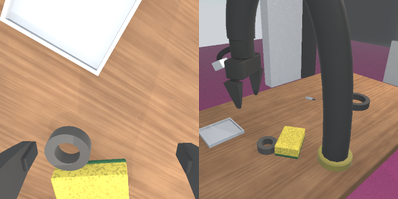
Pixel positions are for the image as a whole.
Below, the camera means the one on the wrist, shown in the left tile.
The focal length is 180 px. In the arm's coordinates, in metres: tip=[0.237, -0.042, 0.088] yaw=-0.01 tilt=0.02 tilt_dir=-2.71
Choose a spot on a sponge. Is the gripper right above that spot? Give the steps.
Sponge: at (92, 187)
Spot straight below the gripper: (108, 88)
Gap right in the image ≈ -0.018 m
Gap up in the image ≈ -0.120 m
Image right, in the arm's axes = (cos(yaw), sin(yaw)) = (cos(-0.01), sin(-0.01)) = (1.000, -0.010)
Image up, in the arm's axes = (-sin(yaw), cos(yaw)) = (0.010, 1.000)
Move = gap right × image right + gap up × image up = -0.018 × (1.000, -0.010) + (-0.120) × (0.010, 1.000) = (-0.019, -0.120) m
Target = tip + move = (0.237, -0.042) + (-0.019, -0.120) = (0.218, -0.162) m
Distance to move = √((-0.019)² + (-0.120)²) = 0.121 m
Lined up (within 0.02 m)? 0.121 ≥ 0.02, so no
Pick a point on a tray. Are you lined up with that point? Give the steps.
Tray: at (75, 10)
Spot straight below the gripper: (108, 88)
Gap right in the image ≈ -0.033 m
Gap up in the image ≈ 0.080 m
Image right, in the arm's axes = (cos(yaw), sin(yaw)) = (cos(-0.01), sin(-0.01)) = (1.000, -0.010)
Image up, in the arm's axes = (-sin(yaw), cos(yaw)) = (0.010, 1.000)
Move = gap right × image right + gap up × image up = -0.033 × (1.000, -0.010) + 0.080 × (0.010, 1.000) = (-0.032, 0.080) m
Target = tip + move = (0.237, -0.042) + (-0.032, 0.080) = (0.205, 0.038) m
Distance to move = √((-0.032)² + 0.080²) = 0.086 m
Lined up (within 0.02 m)? 0.086 ≥ 0.02, so no
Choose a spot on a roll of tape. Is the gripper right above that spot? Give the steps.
Roll of tape: at (64, 157)
Spot straight below the gripper: (108, 88)
Gap right in the image ≈ -0.057 m
Gap up in the image ≈ -0.093 m
Image right, in the arm's axes = (cos(yaw), sin(yaw)) = (cos(-0.01), sin(-0.01)) = (1.000, -0.010)
Image up, in the arm's axes = (-sin(yaw), cos(yaw)) = (0.010, 1.000)
Move = gap right × image right + gap up × image up = -0.057 × (1.000, -0.010) + (-0.093) × (0.010, 1.000) = (-0.058, -0.092) m
Target = tip + move = (0.237, -0.042) + (-0.058, -0.092) = (0.179, -0.134) m
Distance to move = √((-0.058)² + (-0.092)²) = 0.109 m
Lined up (within 0.02 m)? 0.109 ≥ 0.02, so no
